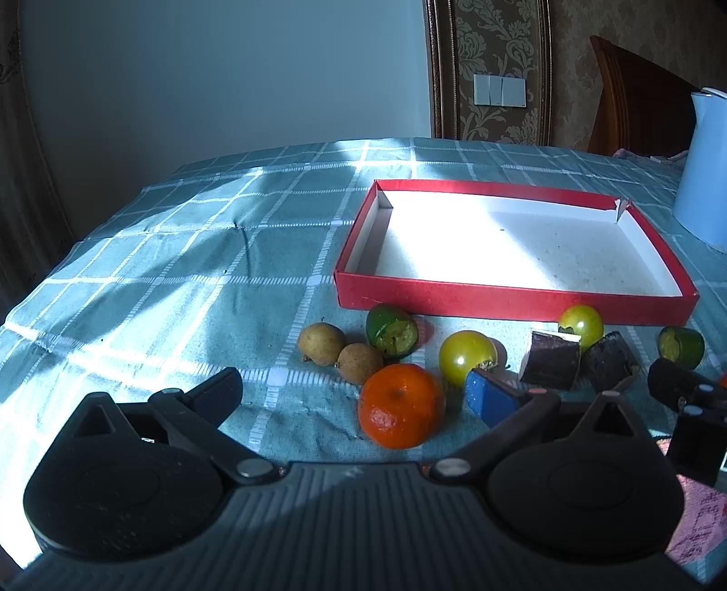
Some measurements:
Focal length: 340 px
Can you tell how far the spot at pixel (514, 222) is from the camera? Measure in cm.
33.7
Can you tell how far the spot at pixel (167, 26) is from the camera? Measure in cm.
61.4
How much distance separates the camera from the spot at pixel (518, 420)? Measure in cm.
7.6
